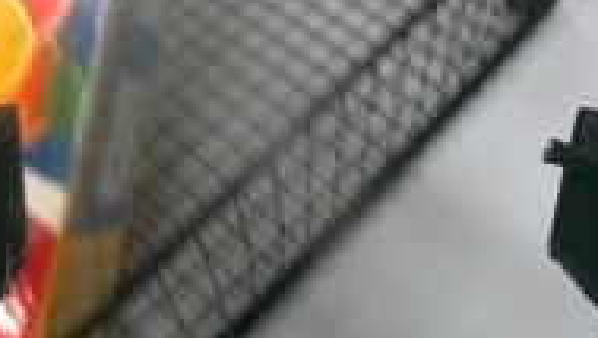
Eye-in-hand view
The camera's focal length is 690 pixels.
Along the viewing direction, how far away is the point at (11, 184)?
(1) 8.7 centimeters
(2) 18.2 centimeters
(1) 8.7 centimeters

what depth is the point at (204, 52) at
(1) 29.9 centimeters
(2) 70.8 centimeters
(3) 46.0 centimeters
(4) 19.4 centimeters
(1) 29.9 centimeters

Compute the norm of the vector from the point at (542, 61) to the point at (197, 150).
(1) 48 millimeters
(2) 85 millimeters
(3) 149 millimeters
(3) 149 millimeters

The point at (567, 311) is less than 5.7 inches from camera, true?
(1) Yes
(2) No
(2) No

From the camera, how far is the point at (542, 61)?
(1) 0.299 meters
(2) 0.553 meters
(1) 0.299 meters

